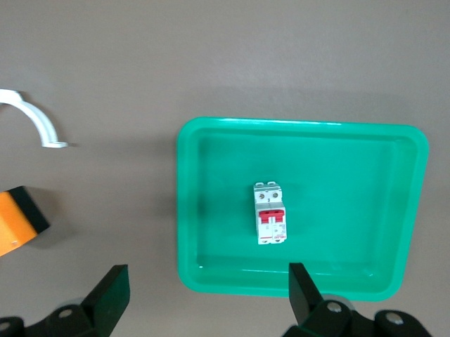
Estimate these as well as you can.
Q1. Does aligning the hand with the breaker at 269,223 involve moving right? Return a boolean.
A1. True

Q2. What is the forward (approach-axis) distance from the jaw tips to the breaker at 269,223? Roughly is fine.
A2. 177 mm

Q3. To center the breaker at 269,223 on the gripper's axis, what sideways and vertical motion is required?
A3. 67 mm to the right; 29 mm down

